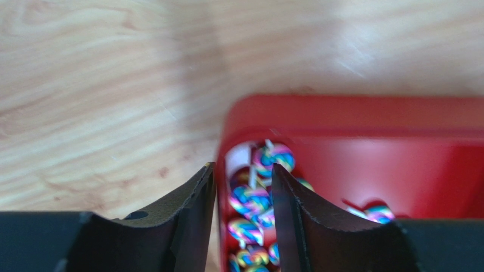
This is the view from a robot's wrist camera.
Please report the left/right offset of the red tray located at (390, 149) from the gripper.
Right by 10.2 cm
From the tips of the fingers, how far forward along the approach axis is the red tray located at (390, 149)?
2.3 cm
